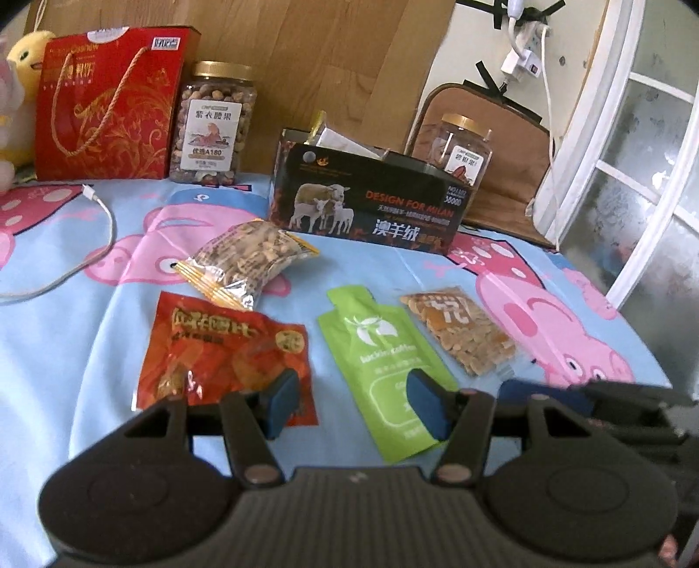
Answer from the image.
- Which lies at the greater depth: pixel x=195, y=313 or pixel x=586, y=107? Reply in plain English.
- Pixel x=586, y=107, by depth.
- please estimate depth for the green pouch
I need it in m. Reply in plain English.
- Estimated at 0.189 m.
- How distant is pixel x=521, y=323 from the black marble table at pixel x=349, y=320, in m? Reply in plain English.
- I can't see the black marble table here.
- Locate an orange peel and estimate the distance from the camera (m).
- I can't find the orange peel in this picture.
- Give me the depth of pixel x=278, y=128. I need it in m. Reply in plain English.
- Somewhere near 0.451 m.
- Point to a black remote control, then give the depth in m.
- I'd need a view that shows the black remote control, and this one doesn't.
